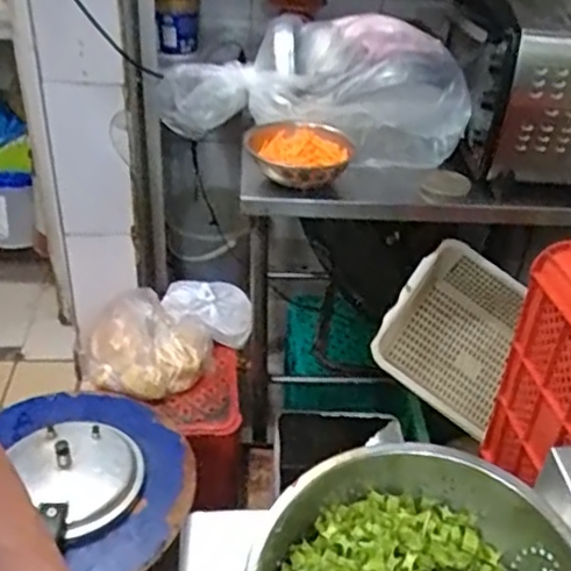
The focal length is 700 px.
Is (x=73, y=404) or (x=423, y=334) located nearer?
(x=73, y=404)

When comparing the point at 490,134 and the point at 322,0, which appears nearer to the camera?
the point at 490,134

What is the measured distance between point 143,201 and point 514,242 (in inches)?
38.70

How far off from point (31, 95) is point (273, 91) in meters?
0.593

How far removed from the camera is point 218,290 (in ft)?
6.066

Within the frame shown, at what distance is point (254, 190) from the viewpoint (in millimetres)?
1399

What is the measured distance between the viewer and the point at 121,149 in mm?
1670

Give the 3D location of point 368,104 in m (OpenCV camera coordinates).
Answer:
(0.175, -0.383, 1.490)

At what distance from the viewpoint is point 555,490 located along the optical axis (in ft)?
2.563

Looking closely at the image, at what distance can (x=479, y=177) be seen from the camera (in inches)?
56.60

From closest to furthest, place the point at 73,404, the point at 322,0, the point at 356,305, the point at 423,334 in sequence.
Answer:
the point at 73,404 → the point at 423,334 → the point at 356,305 → the point at 322,0

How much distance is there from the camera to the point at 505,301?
1474 millimetres

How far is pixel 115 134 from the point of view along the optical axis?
5.385ft

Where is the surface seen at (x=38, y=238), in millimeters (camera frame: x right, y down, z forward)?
(-764, -144, 2210)

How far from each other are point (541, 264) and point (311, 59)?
0.752m

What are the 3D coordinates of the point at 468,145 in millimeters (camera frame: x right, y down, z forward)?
(370, -283, 1419)

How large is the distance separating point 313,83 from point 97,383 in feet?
2.711

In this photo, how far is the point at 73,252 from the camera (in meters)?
1.799

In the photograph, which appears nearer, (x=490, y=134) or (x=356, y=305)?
(x=490, y=134)

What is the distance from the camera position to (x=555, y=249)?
3.415 feet

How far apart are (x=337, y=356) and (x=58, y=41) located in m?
0.979

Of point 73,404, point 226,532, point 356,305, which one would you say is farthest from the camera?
point 356,305

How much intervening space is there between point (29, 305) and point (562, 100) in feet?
5.357
